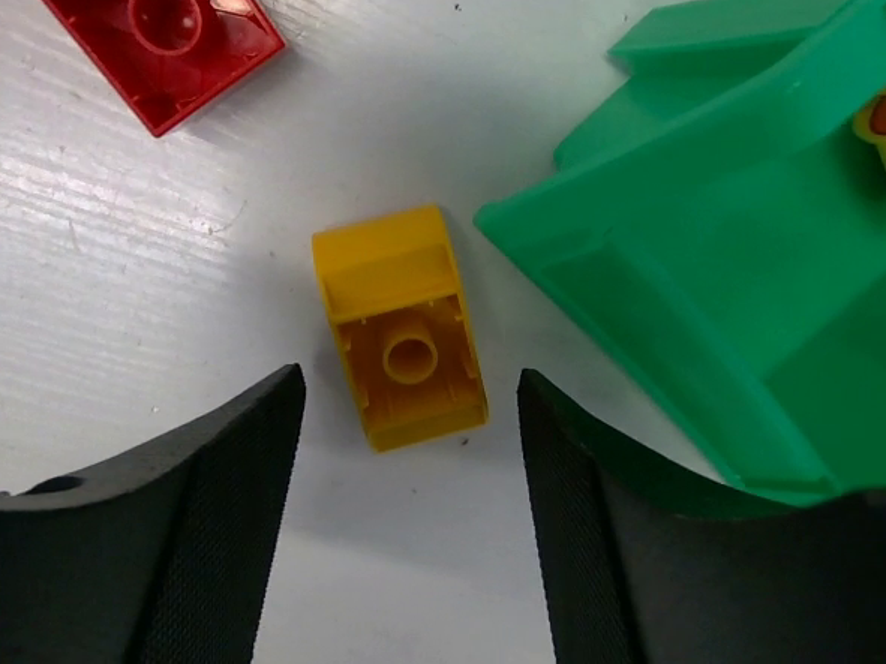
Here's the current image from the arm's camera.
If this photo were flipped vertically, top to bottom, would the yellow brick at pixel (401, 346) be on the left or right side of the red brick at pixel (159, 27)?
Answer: right
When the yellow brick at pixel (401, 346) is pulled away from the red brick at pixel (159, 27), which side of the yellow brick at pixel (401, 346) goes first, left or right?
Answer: right
